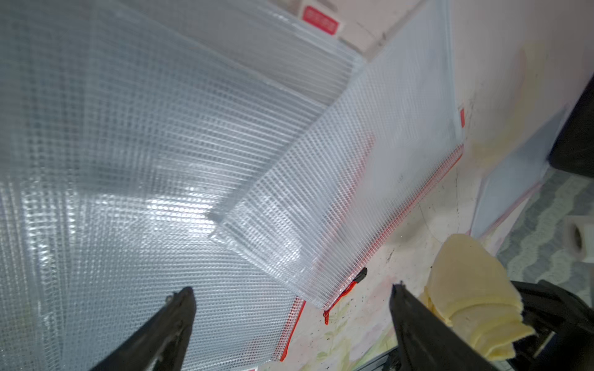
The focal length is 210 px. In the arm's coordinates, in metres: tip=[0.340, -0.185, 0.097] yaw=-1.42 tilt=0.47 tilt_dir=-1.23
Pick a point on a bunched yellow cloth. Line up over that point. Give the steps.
Bunched yellow cloth: at (472, 289)
Where the gripper would land: (254, 227)
Error right in the picture ≈ 0.160 m
Error up in the picture ≈ -0.061 m
Picture right, in the arm's axes = (cos(yaw), sin(yaw)) = (cos(-1.42), sin(-1.42)) = (0.150, -0.989)
Picture up, in the arm's axes = (-sin(yaw), cos(yaw)) = (0.989, 0.150)
Move = error right × picture right + error up × picture up = 0.160 × (0.150, -0.989) + (-0.061) × (0.989, 0.150) = (-0.036, -0.167) m
Target = tip + move = (0.340, -0.185) + (-0.036, -0.167) = (0.304, -0.352) m
Length of the move = √((-0.036)² + (-0.167)²) = 0.171 m
Lined up to begin with (within 0.02 m)? 0.171 ≥ 0.02, so no
